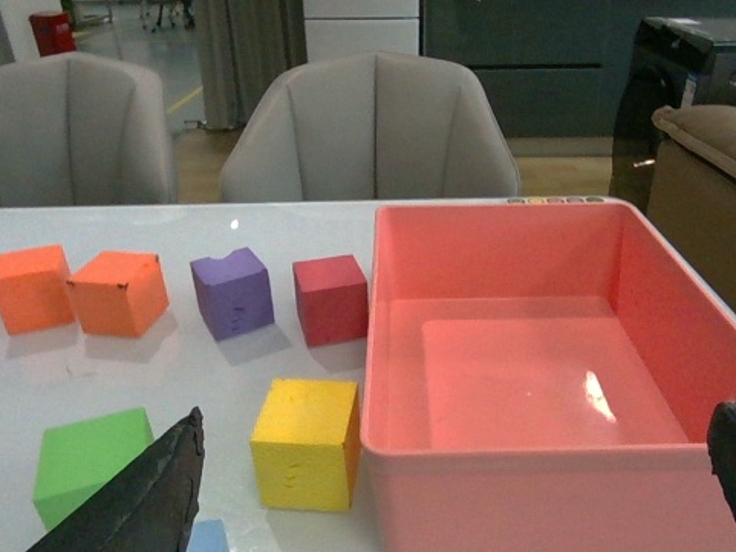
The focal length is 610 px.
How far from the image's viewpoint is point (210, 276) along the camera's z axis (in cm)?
56.6

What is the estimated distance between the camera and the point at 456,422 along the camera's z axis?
475 millimetres

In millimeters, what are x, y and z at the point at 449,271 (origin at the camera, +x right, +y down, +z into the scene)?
(83, -4, 621)

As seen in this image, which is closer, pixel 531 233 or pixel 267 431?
pixel 267 431

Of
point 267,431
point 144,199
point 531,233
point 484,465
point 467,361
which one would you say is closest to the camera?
point 484,465

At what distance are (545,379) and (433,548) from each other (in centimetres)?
21.1

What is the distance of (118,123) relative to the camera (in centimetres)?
105.5

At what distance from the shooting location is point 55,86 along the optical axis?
1077mm

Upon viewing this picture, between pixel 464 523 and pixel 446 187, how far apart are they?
0.772 meters

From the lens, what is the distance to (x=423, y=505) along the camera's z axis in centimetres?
32.8

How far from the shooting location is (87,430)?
1.273 ft

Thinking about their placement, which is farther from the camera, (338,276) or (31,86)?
(31,86)

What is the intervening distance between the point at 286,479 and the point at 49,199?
936 mm

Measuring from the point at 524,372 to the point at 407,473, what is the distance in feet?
0.791

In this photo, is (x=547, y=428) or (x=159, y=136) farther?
(x=159, y=136)

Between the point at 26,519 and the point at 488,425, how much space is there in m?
0.333

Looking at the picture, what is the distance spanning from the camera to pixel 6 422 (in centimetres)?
49.4

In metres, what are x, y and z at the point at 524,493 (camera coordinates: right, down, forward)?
(0.084, 0.117, 0.322)

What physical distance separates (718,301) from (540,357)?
158mm

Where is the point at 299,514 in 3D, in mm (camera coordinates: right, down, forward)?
(-46, 159, 403)

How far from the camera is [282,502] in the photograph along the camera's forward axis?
40.3 cm

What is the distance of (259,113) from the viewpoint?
40.59 inches

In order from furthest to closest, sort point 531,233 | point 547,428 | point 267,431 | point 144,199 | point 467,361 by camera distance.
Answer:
point 144,199
point 531,233
point 467,361
point 547,428
point 267,431
